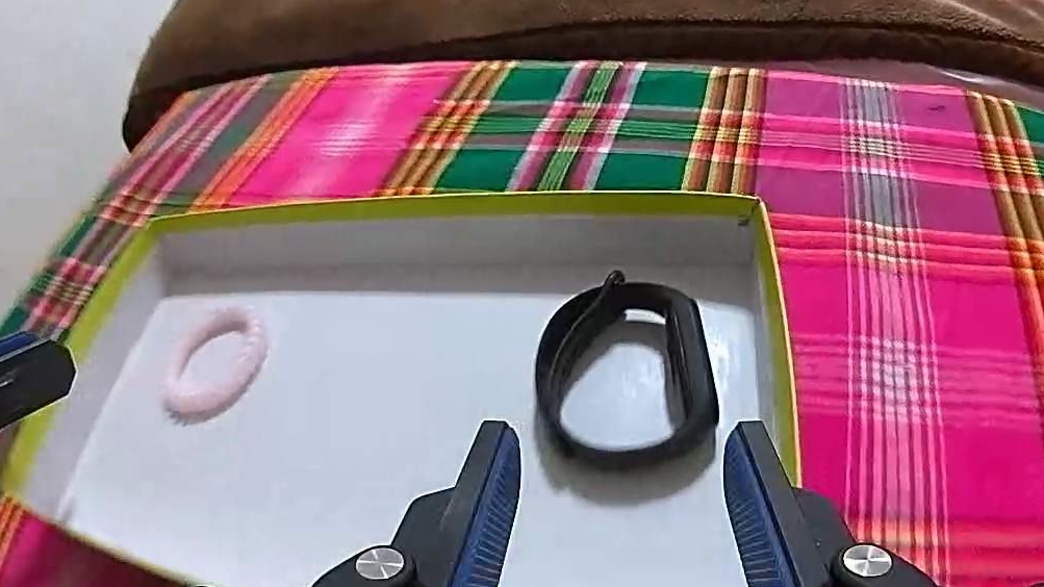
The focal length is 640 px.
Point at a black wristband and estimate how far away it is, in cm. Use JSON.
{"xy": [601, 307], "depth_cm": 20.9}
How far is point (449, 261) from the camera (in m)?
0.24
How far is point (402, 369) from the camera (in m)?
0.22
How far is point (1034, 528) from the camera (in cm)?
15.6
